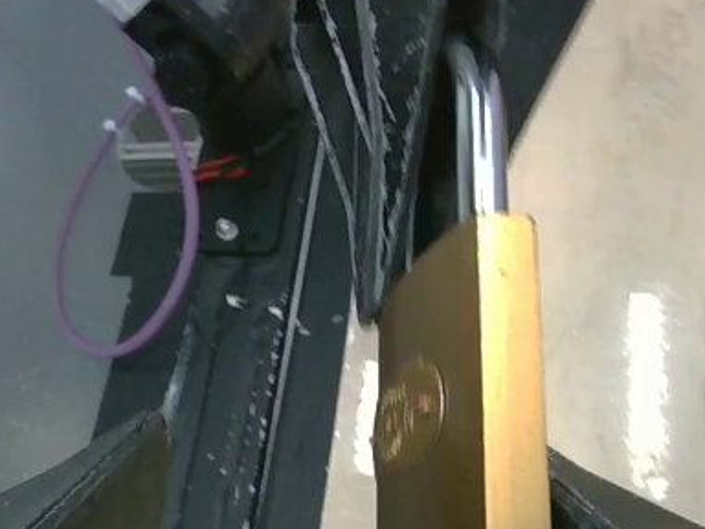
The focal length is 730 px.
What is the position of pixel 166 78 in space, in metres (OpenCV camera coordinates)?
(-0.106, -0.106, 0.420)

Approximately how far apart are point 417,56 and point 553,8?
0.03 meters

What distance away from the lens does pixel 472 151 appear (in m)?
0.12

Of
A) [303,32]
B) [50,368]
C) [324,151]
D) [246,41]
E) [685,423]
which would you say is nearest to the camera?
[303,32]

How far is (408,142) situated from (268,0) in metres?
0.30

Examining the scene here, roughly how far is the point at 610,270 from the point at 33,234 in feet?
1.28

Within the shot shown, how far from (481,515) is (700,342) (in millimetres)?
346

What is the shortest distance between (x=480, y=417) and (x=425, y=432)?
1.8 cm

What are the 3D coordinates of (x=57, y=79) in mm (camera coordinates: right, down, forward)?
(-237, -148, 587)

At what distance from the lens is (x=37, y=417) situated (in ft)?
1.46

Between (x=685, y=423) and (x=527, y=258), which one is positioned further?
(x=685, y=423)

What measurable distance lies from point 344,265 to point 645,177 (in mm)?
188

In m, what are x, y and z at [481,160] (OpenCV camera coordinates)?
(0.021, -0.017, 0.122)

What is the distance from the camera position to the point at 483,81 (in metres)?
0.13

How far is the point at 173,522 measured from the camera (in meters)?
0.40

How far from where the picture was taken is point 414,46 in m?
0.13

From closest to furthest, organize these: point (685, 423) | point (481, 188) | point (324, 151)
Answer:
point (481, 188) < point (685, 423) < point (324, 151)

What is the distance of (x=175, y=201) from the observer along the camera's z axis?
50.0 cm

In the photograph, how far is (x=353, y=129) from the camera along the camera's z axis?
162mm

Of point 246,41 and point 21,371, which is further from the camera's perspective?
point 21,371

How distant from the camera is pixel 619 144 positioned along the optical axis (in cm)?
45.8

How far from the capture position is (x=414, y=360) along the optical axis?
4.64 inches

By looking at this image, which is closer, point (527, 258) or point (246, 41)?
point (527, 258)
